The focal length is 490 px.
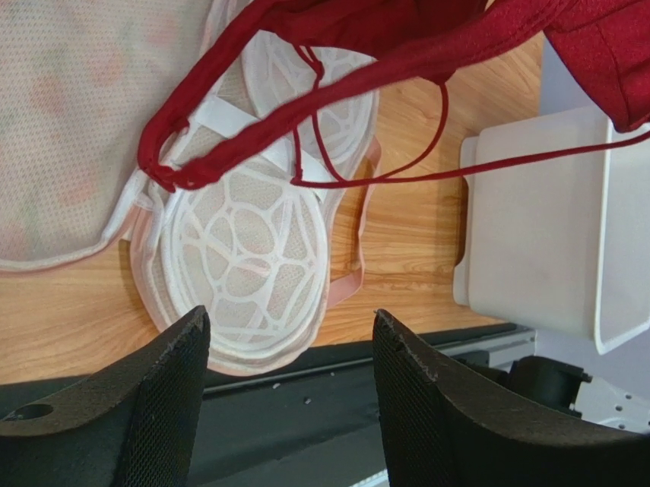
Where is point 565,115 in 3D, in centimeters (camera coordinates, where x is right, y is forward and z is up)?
(25.6, 54.4, 13.6)

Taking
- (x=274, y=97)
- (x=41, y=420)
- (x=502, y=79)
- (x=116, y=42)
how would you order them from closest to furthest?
(x=41, y=420) → (x=116, y=42) → (x=274, y=97) → (x=502, y=79)

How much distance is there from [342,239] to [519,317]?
248 mm

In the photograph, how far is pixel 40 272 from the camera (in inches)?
10.34

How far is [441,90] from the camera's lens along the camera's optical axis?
579 millimetres

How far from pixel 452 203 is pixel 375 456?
0.31 metres

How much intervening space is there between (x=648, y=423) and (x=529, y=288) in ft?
0.55

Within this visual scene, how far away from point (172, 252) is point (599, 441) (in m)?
0.29

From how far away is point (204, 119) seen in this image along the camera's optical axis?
324 mm

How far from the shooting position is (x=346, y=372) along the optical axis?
0.48 m

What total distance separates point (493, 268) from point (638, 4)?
0.45 m

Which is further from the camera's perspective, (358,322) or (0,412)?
(358,322)

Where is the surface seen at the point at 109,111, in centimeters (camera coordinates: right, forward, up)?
(-12.9, 28.8, 7.9)

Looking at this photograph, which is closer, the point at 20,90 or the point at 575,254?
the point at 20,90

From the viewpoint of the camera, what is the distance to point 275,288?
38.6cm

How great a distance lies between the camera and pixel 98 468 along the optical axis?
6.2 cm

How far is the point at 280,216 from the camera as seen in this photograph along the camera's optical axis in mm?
389

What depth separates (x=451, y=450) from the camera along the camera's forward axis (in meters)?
0.08

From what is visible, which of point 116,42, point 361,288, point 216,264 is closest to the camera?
point 116,42

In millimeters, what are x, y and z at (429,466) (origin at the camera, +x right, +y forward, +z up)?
(18, 87, -39)

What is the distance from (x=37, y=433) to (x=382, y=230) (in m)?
0.47

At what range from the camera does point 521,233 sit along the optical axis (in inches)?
22.33

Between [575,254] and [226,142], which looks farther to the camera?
[575,254]
